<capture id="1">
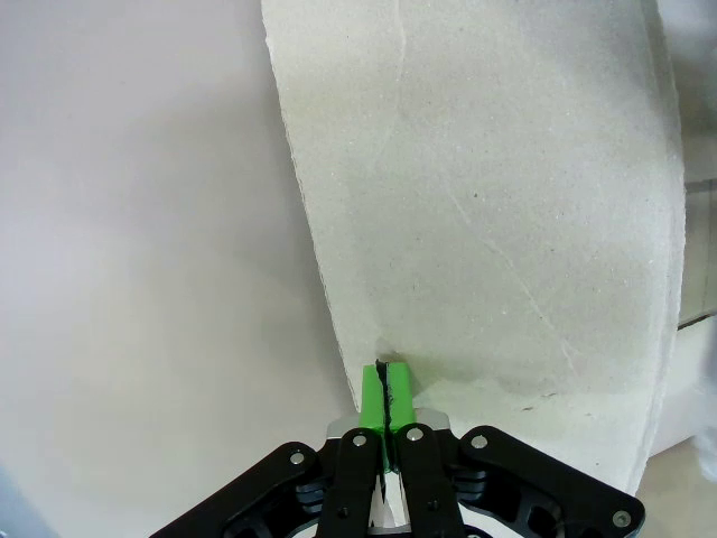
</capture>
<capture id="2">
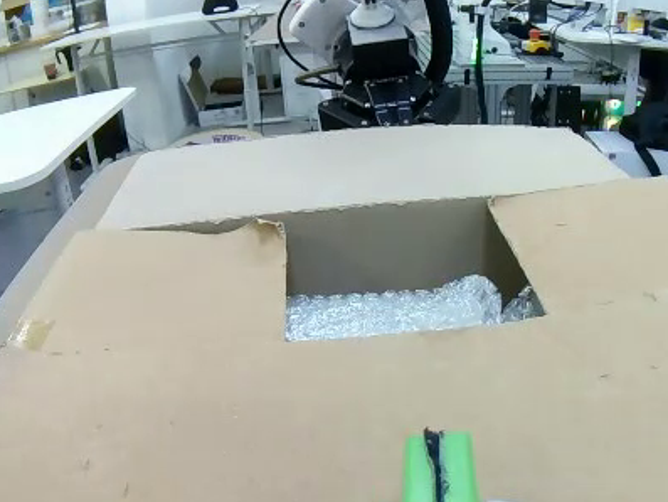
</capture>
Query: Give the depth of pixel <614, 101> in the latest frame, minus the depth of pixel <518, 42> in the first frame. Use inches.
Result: 84.4
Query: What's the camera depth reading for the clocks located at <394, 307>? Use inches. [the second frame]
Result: 11.6
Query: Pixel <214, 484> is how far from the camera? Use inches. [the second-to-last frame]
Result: 9.4
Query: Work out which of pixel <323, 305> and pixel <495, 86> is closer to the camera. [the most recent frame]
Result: pixel <323, 305>
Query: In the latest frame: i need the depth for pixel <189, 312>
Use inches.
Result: 10.1
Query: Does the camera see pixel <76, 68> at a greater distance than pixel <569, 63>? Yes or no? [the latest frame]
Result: yes
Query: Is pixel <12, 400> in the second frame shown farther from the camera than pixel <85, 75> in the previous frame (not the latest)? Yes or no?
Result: yes
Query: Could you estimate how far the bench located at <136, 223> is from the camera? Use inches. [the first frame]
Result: 7.2
